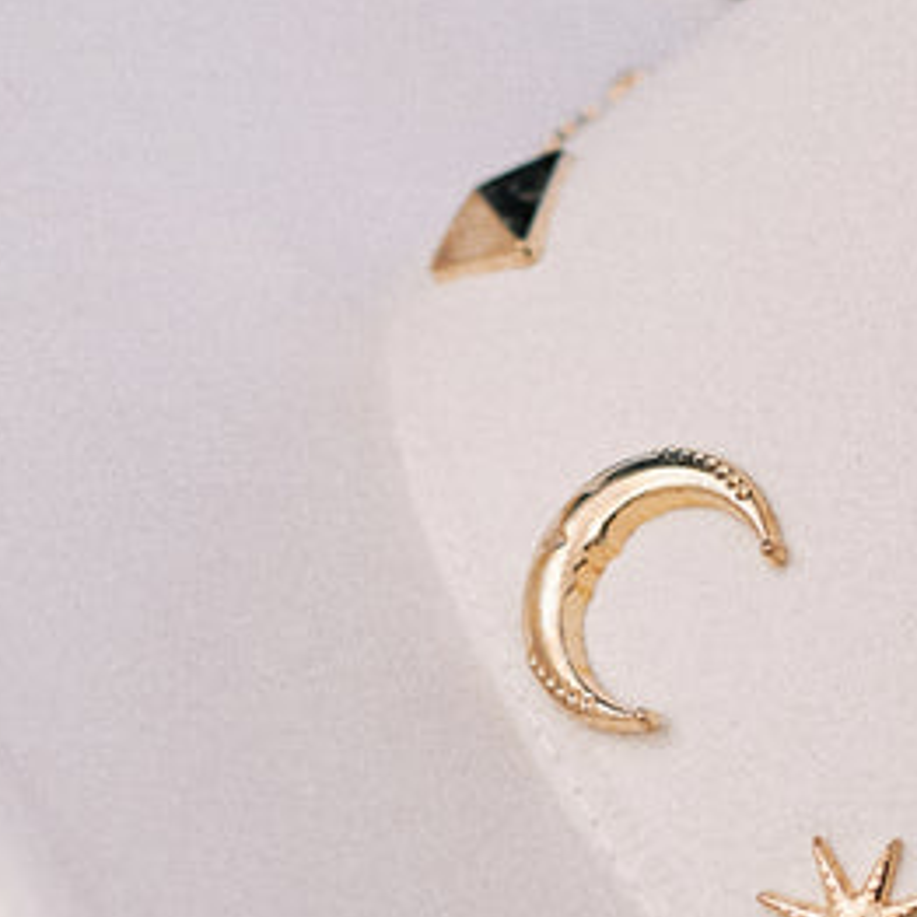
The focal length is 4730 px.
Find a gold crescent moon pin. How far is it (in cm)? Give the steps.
Location: (596, 551)
Opposite edges: (540, 680), (705, 453)
Apparent size = √((705 - 540)² + (680 - 453)²) = 281 px
Real size ≈ 2.5 cm
Depth = focal length · real size / apparent size = 4730 · 2.5 / 281 = 42.1 cm
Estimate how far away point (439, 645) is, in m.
0.428
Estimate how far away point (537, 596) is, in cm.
41.6
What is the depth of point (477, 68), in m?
0.514
